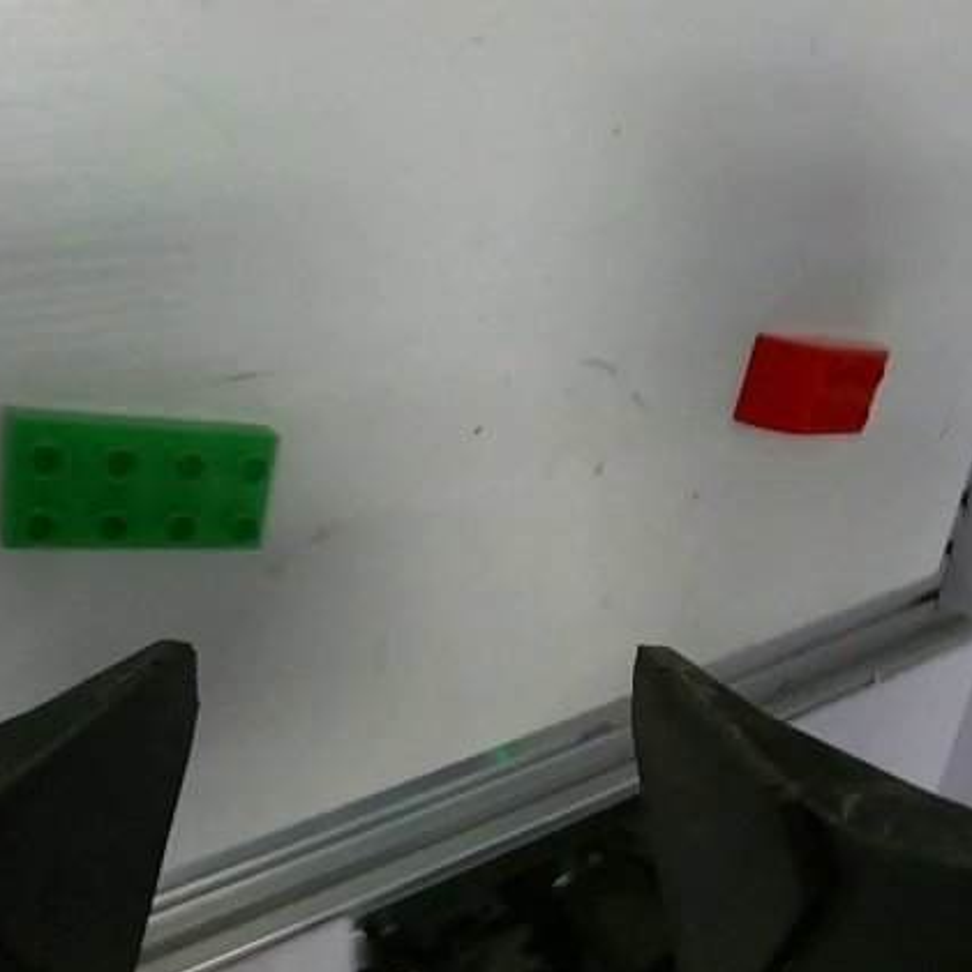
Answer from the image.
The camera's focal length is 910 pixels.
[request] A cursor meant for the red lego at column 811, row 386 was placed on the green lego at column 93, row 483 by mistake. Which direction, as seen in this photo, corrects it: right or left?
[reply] Right.
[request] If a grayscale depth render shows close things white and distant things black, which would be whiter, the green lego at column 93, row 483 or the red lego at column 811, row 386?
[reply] The green lego.
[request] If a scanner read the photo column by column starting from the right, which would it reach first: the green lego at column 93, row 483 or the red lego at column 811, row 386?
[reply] The red lego.
